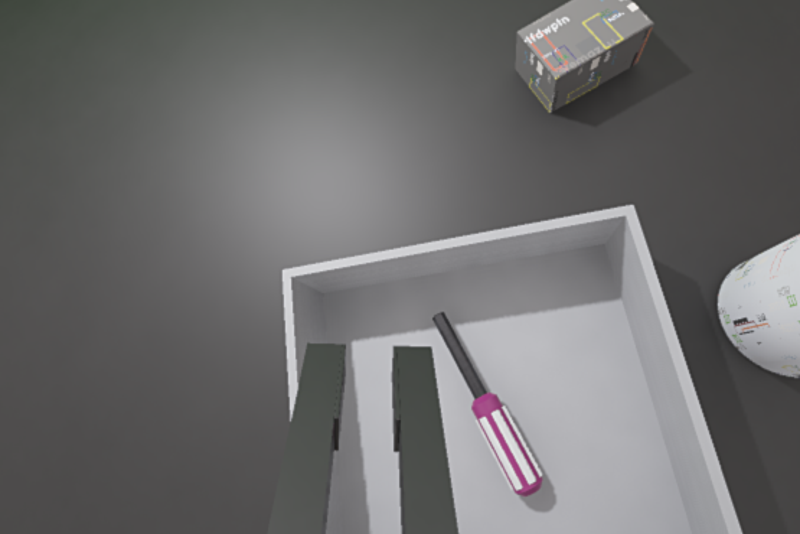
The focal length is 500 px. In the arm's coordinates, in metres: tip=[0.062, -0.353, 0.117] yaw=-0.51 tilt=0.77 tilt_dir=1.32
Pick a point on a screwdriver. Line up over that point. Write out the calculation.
Screwdriver: at (495, 420)
Where the gripper would land if it went straight down: (433, 371)
Error right in the image ≈ 0.036 m
Error up in the image ≈ -0.026 m
Image right, in the arm's axes = (cos(yaw), sin(yaw)) = (cos(-0.51), sin(-0.51)) = (0.873, -0.488)
Image up, in the arm's axes = (-sin(yaw), cos(yaw)) = (0.488, 0.873)
Move = error right * image right + error up * image up = 0.036 * (0.873, -0.488) + (-0.026) * (0.488, 0.873) = (0.019, -0.040) m
Goal = tip + move = (0.062, -0.353) + (0.019, -0.040) = (0.081, -0.393) m
Distance to move = sqrt(0.019^2 + (-0.040)^2) = 0.044 m
Lined up before the move (within 0.02 m)? 0.044 >= 0.02, so no
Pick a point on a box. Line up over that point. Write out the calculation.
Box: at (581, 45)
Where the gripper would land if it went straight down: (433, 371)
Error right in the image ≈ 0.100 m
Error up in the image ≈ 0.194 m
Image right, in the arm's axes = (cos(yaw), sin(yaw)) = (cos(-0.51), sin(-0.51)) = (0.873, -0.488)
Image up, in the arm's axes = (-sin(yaw), cos(yaw)) = (0.488, 0.873)
Move = error right * image right + error up * image up = 0.100 * (0.873, -0.488) + 0.194 * (0.488, 0.873) = (0.182, 0.121) m
Goal = tip + move = (0.062, -0.353) + (0.182, 0.121) = (0.244, -0.232) m
Distance to move = sqrt(0.182^2 + 0.121^2) = 0.219 m
Lined up before the move (within 0.02 m)? 0.219 >= 0.02, so no
